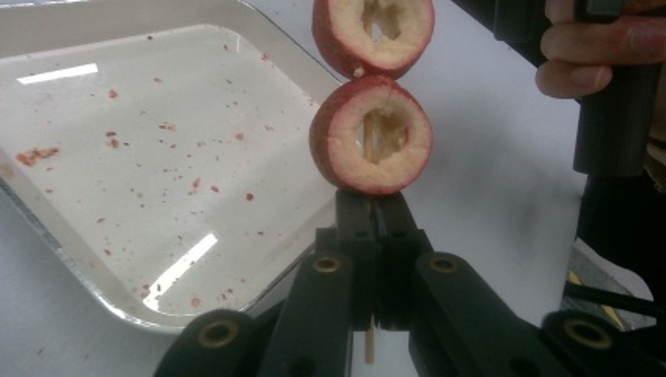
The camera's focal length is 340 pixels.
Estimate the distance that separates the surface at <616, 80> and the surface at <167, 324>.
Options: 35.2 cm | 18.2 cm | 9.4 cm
18.2 cm
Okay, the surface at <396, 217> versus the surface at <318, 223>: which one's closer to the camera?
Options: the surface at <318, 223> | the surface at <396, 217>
the surface at <396, 217>
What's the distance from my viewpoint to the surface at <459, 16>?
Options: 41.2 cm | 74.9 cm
41.2 cm
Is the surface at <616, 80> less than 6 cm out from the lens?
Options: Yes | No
No
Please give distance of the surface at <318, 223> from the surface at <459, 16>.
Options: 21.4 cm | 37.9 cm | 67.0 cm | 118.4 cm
37.9 cm
